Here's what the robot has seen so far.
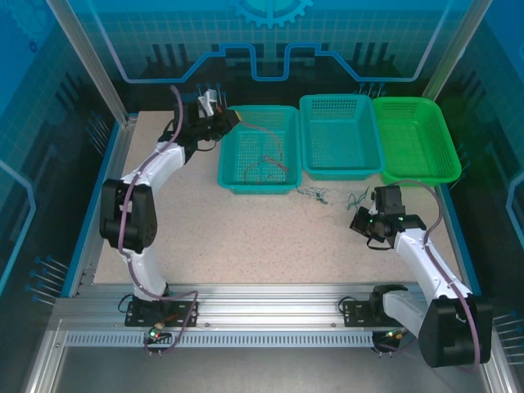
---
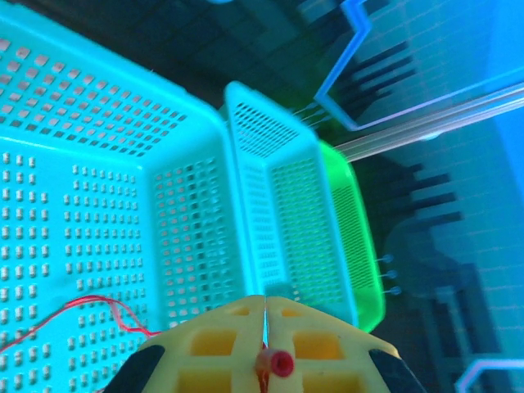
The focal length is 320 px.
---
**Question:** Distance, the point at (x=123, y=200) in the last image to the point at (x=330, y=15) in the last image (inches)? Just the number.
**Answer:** 12.2

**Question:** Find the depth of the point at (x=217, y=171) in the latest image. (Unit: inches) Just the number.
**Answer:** 13.2

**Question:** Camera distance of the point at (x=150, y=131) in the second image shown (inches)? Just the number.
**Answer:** 12.5

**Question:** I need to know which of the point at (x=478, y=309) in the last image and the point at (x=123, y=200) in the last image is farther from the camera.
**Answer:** point at (x=478, y=309) in the last image

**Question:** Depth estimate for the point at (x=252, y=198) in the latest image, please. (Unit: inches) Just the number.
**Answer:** 21.3

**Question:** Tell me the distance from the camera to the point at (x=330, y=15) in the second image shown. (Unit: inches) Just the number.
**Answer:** 14.3

